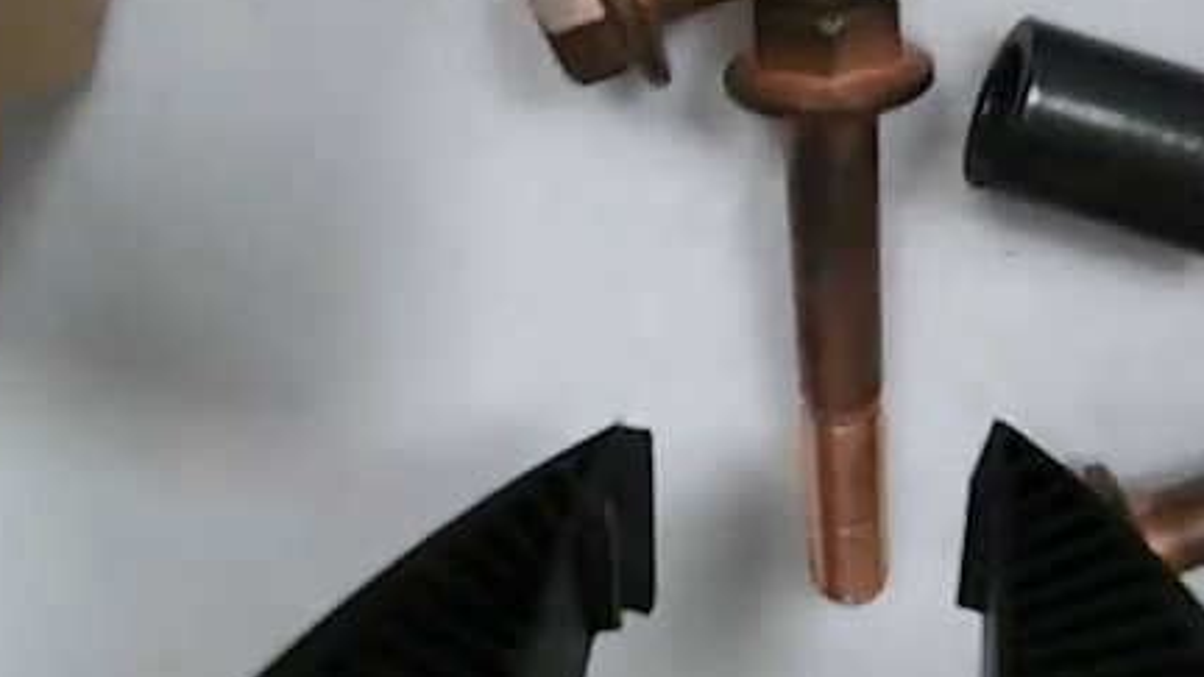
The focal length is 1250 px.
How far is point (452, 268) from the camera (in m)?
0.148
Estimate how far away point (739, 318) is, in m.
0.148
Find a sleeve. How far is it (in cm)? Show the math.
Pixel: (1160, 143)
Edges: (1135, 231), (1187, 66)
Size in pixels = √((1187 − 1135)² + (231 − 66)²) = 173 px
Physical size ≈ 1.7 cm
Distance from the camera = focal length × physical size / size in pixels = 1250 × 1.7 / 173 = 12.3 cm
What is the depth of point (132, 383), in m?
0.156
